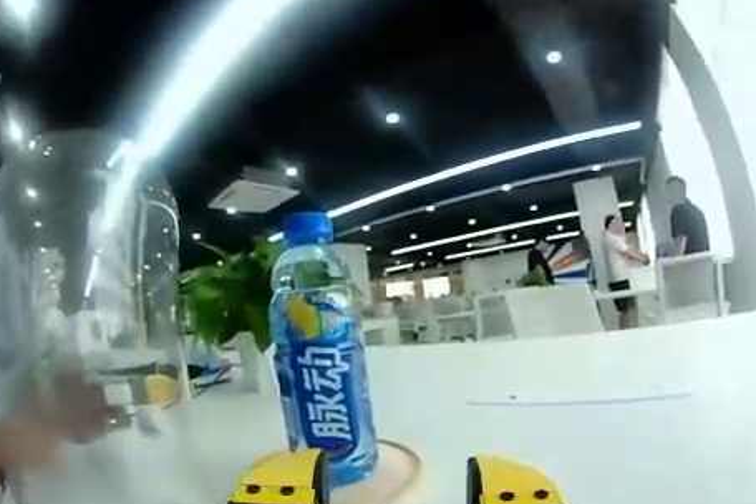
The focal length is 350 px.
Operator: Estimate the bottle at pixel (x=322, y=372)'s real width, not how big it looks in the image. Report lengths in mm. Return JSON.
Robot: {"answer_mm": 64}
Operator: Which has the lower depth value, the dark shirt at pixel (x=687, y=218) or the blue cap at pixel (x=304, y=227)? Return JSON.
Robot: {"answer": "blue cap"}
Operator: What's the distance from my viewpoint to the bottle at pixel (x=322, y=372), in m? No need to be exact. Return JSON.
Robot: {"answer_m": 0.23}
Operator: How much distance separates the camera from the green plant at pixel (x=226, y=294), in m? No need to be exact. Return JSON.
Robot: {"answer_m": 0.57}
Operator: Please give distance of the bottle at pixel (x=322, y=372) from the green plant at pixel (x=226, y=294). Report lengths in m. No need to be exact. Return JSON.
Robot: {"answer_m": 0.43}
